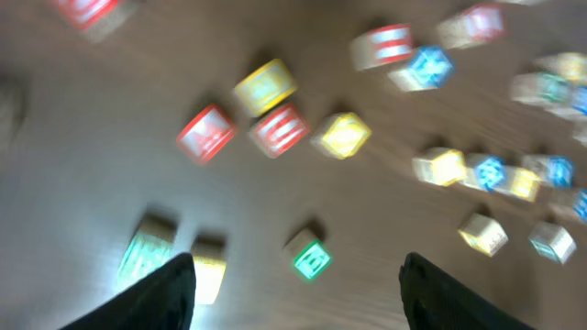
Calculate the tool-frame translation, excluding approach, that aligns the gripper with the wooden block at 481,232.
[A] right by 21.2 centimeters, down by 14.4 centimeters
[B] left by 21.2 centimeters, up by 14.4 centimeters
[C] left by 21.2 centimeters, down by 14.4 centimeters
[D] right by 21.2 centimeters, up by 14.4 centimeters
[A]
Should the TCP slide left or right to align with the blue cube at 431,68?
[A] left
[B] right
[B]
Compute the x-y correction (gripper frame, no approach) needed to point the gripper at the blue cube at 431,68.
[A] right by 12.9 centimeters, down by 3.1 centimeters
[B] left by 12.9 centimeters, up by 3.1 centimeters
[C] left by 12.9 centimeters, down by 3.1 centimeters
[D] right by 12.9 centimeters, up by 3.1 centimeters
[D]
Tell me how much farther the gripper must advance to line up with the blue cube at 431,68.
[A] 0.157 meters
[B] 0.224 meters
[B]
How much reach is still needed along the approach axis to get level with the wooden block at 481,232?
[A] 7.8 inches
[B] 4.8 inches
[A]
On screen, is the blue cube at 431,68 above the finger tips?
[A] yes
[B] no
[A]
